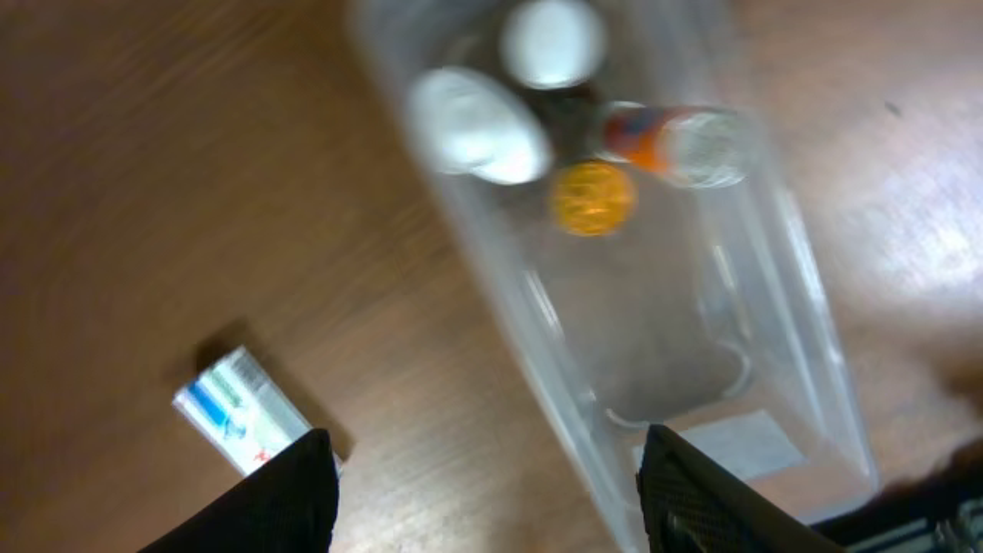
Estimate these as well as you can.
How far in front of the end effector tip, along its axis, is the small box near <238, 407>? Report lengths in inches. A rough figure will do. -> About 8 in, forward only.
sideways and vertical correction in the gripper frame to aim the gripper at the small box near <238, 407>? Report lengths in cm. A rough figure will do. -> Go 18 cm to the left and 16 cm down.
